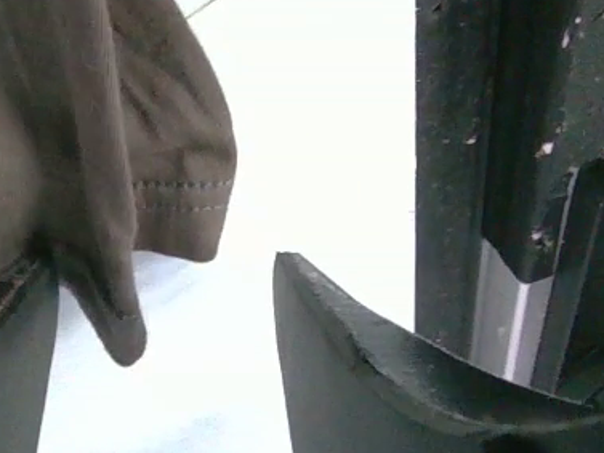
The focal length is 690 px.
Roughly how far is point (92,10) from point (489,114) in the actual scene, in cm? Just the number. 11.4
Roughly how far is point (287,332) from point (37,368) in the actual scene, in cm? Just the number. 4.7
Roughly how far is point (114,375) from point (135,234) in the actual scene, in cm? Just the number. 6.5
